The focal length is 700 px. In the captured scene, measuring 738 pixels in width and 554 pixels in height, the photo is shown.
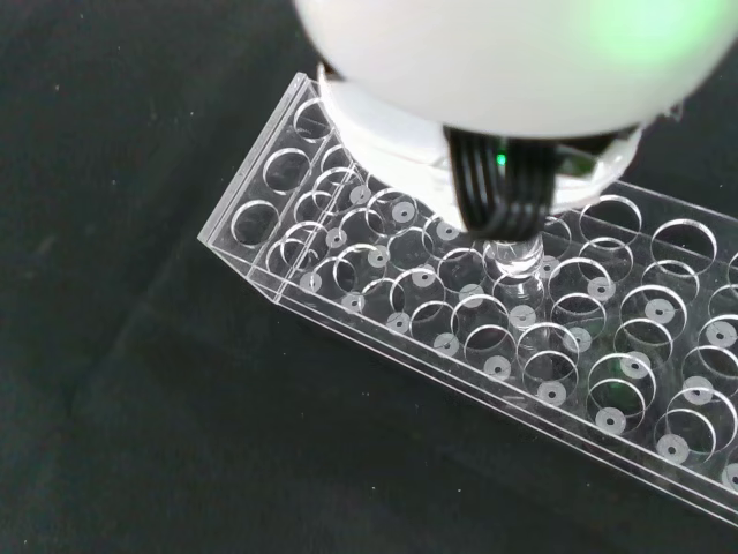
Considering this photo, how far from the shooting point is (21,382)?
34.6cm

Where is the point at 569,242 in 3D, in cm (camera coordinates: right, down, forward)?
(8.2, -1.5, 29.6)

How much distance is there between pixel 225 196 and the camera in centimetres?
26.8

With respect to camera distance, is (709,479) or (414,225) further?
(414,225)

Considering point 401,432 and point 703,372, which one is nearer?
point 703,372

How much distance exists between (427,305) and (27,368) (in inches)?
7.88

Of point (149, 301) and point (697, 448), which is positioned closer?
point (697, 448)

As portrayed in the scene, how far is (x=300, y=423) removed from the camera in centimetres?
30.5

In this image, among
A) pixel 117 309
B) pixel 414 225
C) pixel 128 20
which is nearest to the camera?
pixel 414 225

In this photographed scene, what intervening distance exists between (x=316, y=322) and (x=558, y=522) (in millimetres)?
130

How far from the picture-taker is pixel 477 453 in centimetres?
28.3

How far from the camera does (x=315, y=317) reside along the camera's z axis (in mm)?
319

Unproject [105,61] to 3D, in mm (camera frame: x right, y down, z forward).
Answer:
(-152, -123, 405)

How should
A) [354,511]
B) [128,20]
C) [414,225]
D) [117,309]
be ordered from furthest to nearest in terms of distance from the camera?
1. [128,20]
2. [117,309]
3. [414,225]
4. [354,511]

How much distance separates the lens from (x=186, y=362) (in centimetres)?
32.8

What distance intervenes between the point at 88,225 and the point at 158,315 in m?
0.070

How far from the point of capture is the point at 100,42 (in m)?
0.411

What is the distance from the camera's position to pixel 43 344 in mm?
351

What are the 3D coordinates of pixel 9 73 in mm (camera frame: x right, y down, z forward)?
(-215, -122, 421)

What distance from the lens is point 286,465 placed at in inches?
11.83

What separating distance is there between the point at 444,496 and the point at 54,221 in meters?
0.247

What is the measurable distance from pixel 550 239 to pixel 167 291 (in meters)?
0.182

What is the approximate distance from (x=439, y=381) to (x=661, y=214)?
0.114 metres
